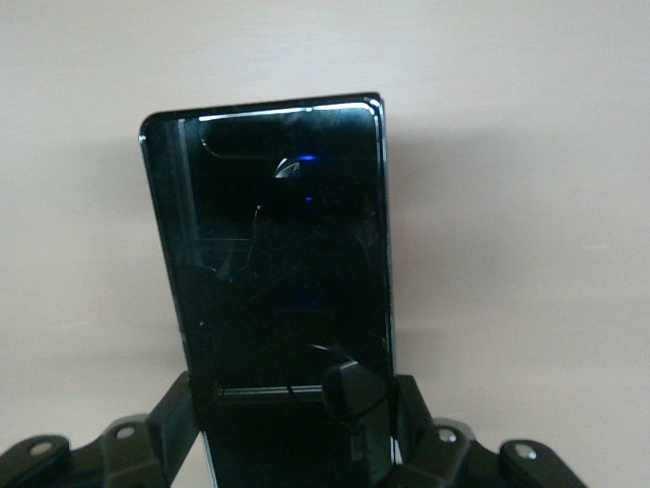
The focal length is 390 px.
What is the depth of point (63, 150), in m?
0.164
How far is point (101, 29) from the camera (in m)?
0.150
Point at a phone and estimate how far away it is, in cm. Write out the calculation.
Location: (269, 192)
Edges: (176, 307), (390, 287)
Apparent size = √((390 - 176)² + (307 - 287)²) = 215 px
Actual size ≈ 7.0 cm
Depth = focal length × actual size / apparent size = 390 × 7.0 / 215 = 12.7 cm
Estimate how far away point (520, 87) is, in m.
0.153
